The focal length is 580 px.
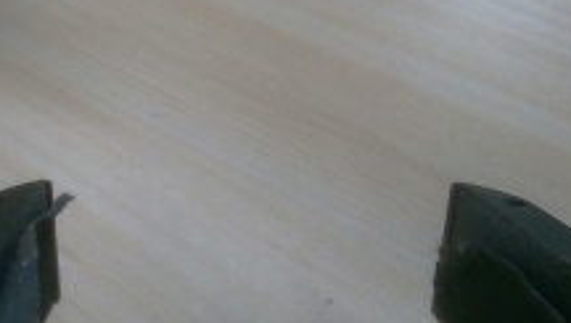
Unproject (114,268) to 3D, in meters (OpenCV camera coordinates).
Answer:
(-0.043, 0.027, 0.140)

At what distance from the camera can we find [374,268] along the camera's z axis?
0.14m

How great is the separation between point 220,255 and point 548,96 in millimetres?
99

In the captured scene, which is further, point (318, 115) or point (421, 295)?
point (318, 115)

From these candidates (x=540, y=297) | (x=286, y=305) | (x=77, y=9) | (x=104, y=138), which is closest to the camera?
(x=540, y=297)

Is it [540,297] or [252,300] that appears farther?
[252,300]

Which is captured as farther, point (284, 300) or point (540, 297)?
point (284, 300)

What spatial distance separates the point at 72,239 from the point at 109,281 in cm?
1.6

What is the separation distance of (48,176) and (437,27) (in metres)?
0.12

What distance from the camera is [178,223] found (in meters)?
0.15

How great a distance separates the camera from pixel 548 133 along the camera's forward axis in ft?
0.53

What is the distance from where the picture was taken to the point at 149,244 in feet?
0.47

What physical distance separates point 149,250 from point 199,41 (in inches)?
2.86

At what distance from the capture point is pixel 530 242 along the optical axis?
0.08 meters

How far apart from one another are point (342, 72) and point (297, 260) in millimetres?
61

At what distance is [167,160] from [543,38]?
0.375ft

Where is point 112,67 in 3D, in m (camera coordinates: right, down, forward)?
(-0.055, -0.030, 0.176)

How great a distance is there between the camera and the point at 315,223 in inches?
5.80

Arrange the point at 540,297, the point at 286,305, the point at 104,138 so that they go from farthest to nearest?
the point at 104,138
the point at 286,305
the point at 540,297

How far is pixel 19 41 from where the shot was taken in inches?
7.20

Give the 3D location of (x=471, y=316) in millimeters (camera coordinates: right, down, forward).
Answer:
(28, 24, 93)

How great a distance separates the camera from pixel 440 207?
15.0 cm

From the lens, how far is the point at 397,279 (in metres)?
0.14
